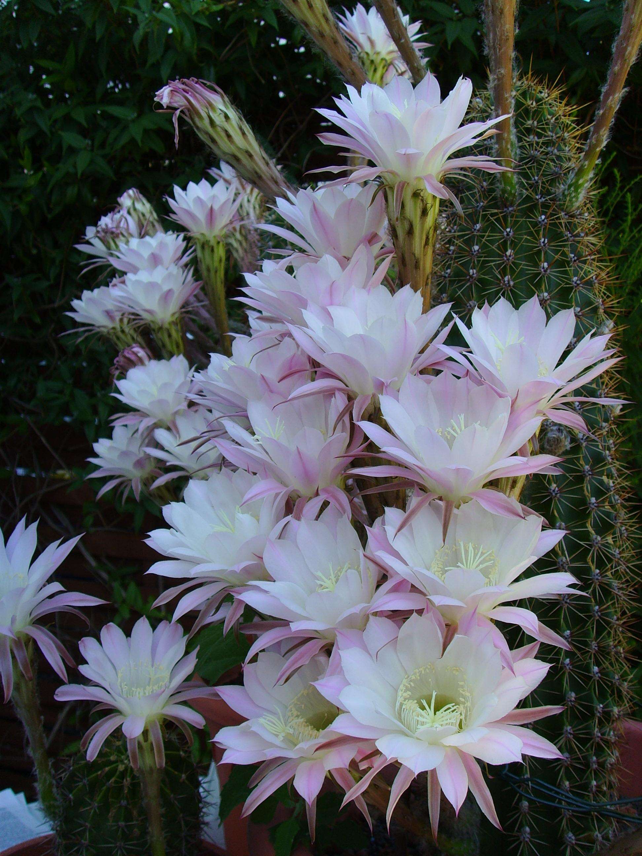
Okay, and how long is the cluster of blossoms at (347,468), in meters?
I'd guess 0.450 m.
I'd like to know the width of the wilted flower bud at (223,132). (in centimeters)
I'd put it at 3.4 cm.
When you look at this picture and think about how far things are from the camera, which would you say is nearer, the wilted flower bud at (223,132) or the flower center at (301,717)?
The flower center, it seems.
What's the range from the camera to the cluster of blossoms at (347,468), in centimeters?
I'd estimate 58.9 cm.
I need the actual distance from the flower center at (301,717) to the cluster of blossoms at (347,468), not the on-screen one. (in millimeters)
147 mm or so.
